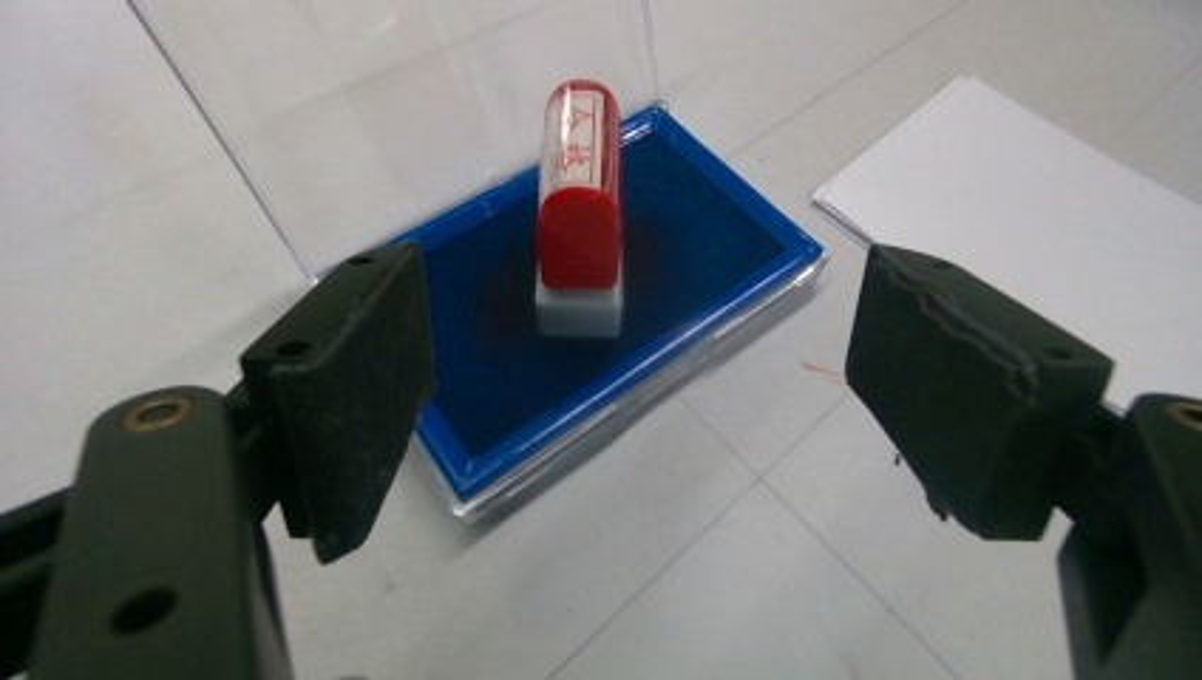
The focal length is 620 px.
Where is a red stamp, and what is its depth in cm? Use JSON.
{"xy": [579, 213], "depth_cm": 14.0}
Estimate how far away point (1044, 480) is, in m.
0.08
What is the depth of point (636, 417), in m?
0.18
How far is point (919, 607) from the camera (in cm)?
15.6
